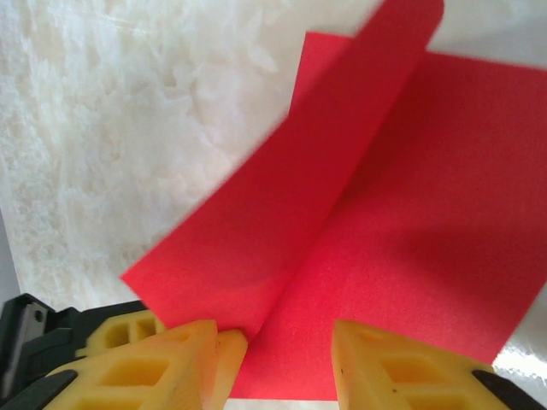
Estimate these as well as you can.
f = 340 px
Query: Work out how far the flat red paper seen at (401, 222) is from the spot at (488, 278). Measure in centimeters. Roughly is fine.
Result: The vector from the flat red paper seen at (401, 222) to the spot at (488, 278) has a length of 3 cm.
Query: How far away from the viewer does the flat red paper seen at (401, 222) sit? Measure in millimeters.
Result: In camera coordinates, the flat red paper seen at (401, 222) has a depth of 108 mm.
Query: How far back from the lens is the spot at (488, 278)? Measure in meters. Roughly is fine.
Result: Measured from the camera, the spot at (488, 278) is 0.09 m away.
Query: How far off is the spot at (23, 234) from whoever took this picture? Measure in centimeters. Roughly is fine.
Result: The distance from the camera to the spot at (23, 234) is 46 cm.
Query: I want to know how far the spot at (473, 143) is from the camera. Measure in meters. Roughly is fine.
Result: Measured from the camera, the spot at (473, 143) is 0.09 m away.
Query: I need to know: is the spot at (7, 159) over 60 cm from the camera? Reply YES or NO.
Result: NO
